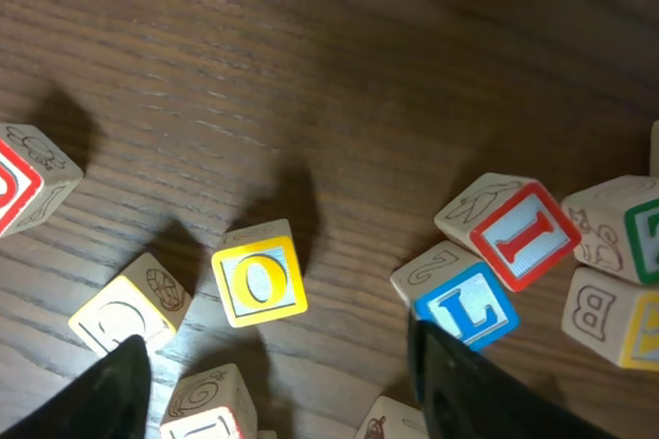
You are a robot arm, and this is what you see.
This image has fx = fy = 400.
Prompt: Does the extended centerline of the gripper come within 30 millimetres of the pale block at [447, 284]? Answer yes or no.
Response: No

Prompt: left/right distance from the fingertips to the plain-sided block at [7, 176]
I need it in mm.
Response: Left 91 millimetres

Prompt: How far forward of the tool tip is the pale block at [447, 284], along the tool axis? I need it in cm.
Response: 4.8 centimetres

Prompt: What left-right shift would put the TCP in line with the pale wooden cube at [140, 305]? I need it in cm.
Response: Left 4.8 centimetres

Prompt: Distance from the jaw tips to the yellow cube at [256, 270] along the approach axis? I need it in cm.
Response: 4.9 centimetres

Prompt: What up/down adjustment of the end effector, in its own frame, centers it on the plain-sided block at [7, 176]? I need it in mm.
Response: Up 28 millimetres

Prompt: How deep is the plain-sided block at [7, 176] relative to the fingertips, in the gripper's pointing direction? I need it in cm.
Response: 5.7 centimetres

